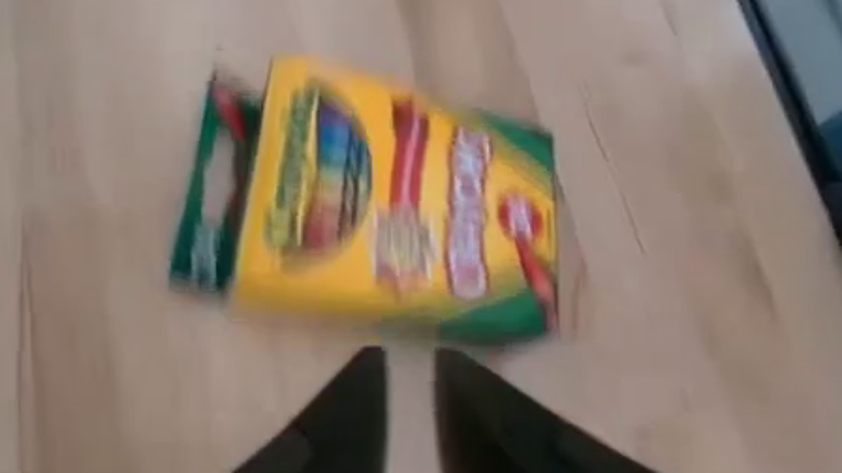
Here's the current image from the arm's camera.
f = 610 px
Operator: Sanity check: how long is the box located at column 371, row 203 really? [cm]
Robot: Around 11.4 cm, longest side.
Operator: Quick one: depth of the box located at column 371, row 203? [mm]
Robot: Depth: 170 mm.
